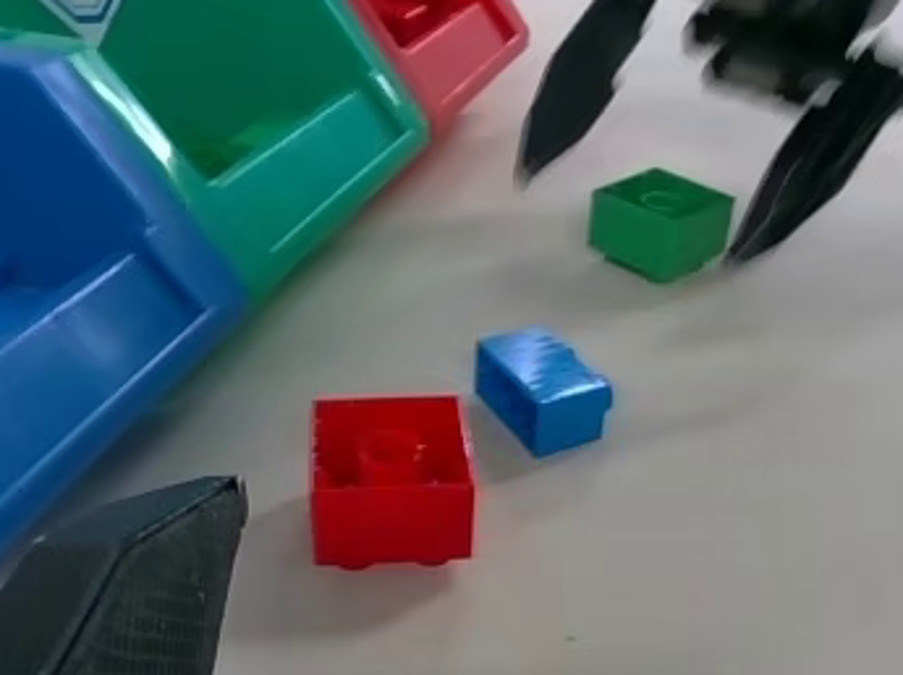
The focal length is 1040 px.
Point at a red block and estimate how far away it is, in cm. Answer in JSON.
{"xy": [391, 456], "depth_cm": 20.4}
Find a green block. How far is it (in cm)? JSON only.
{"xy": [658, 221], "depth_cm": 30.3}
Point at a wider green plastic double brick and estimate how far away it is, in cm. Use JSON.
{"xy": [273, 173], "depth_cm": 25.3}
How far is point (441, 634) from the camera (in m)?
0.195
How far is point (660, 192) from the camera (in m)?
0.315
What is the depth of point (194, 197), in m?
0.226
